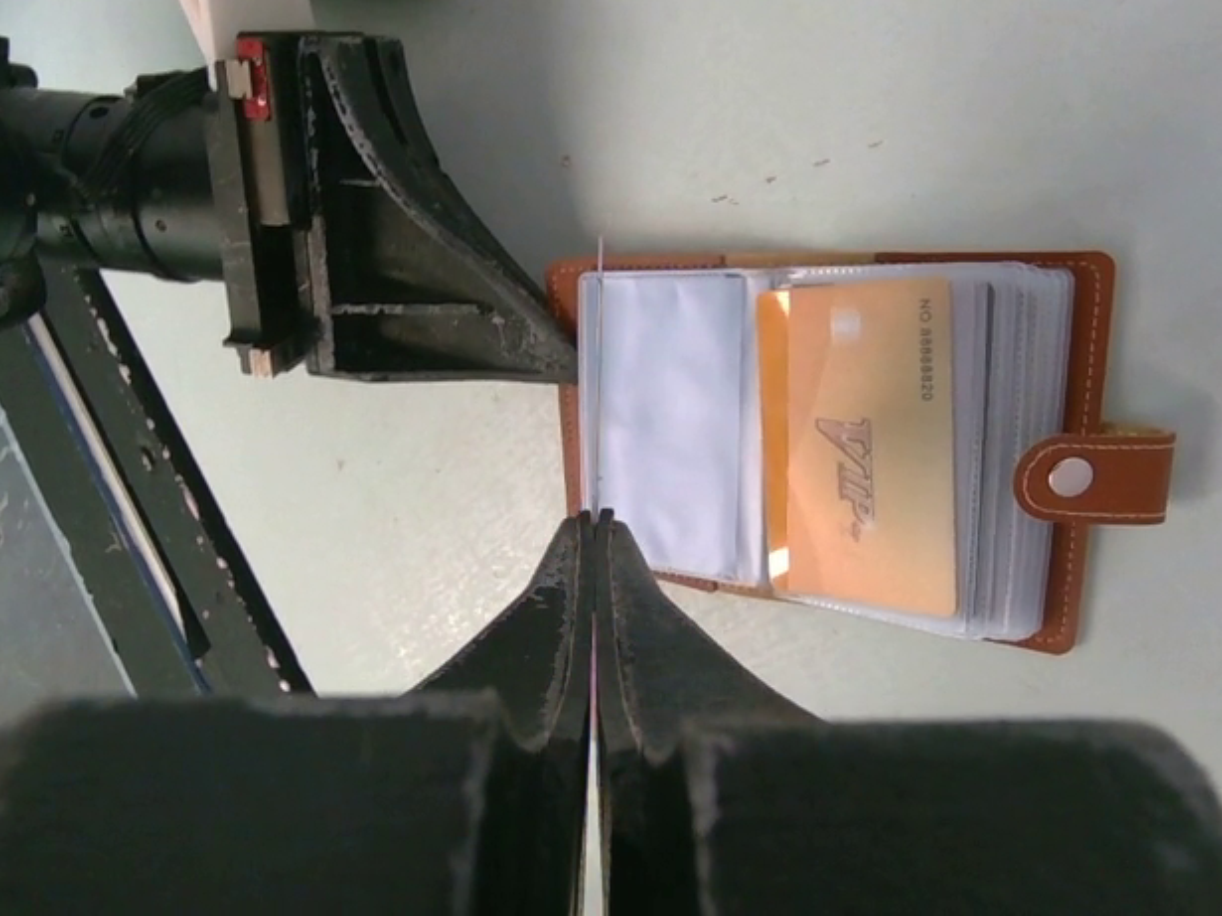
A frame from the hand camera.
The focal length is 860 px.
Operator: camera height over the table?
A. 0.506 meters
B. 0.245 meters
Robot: B
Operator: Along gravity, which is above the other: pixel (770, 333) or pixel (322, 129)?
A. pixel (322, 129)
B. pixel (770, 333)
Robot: A
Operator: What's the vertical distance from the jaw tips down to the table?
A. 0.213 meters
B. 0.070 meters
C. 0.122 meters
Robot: C
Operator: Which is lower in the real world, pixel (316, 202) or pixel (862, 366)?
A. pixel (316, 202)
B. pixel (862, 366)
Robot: B
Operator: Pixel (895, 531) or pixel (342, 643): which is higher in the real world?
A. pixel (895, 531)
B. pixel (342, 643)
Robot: A
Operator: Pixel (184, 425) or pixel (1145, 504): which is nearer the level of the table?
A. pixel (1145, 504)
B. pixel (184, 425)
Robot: B
